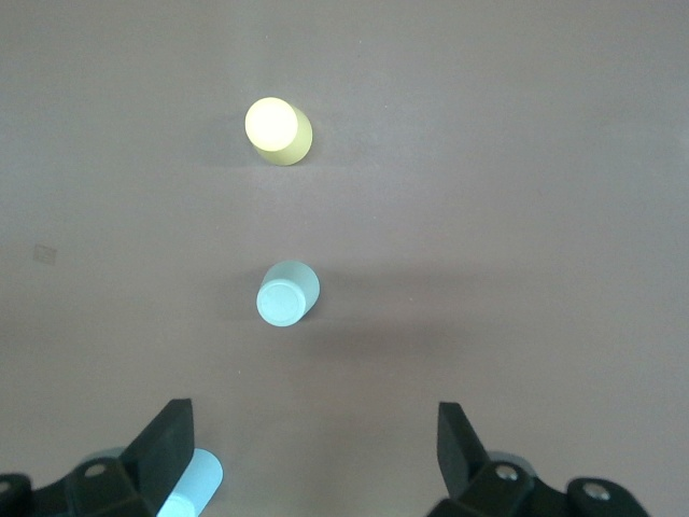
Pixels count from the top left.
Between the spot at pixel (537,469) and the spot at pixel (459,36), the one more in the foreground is the spot at pixel (459,36).
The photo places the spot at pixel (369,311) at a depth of 22.0in.
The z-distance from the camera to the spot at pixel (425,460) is 23.2in.
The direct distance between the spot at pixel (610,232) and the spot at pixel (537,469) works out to 13.6in.
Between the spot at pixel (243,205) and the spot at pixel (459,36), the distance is 13.4in.
